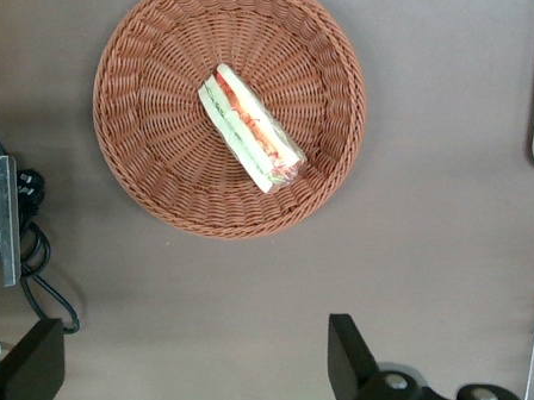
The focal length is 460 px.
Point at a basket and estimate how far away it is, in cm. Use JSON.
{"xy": [151, 143], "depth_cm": 54.9}
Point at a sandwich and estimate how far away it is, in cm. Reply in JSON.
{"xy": [249, 127], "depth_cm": 46.4}
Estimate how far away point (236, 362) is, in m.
0.638
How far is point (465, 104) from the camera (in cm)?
55.6
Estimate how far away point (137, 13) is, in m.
0.473
